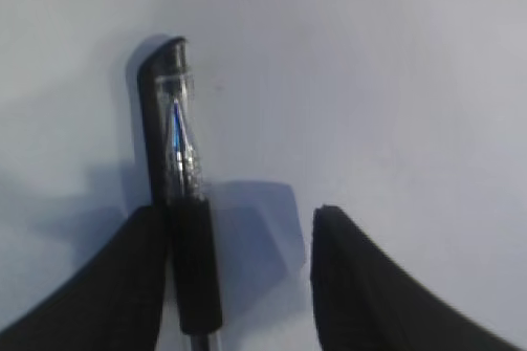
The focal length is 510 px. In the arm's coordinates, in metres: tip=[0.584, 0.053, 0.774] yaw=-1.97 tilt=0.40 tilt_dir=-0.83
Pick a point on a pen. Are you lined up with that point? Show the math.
Pen: pixel (181, 190)
Where the gripper would land: (236, 240)
Error right in the image ~ -0.013 m
Error up in the image ~ 0.014 m
Image right, in the arm's axes = (cos(yaw), sin(yaw)) = (cos(-1.97), sin(-1.97)) = (-0.389, -0.921)
Image up, in the arm's axes = (-sin(yaw), cos(yaw)) = (0.921, -0.389)
Move = error right * image right + error up * image up = -0.013 * (-0.389, -0.921) + 0.014 * (0.921, -0.389) = (0.018, 0.007) m
Target = tip + move = (0.584, 0.053) + (0.018, 0.007) = (0.602, 0.060) m
Length of the move = sqrt(0.018**2 + 0.007**2) = 0.019 m
Lined up (within 0.02 m)? 0.019 < 0.02, so yes
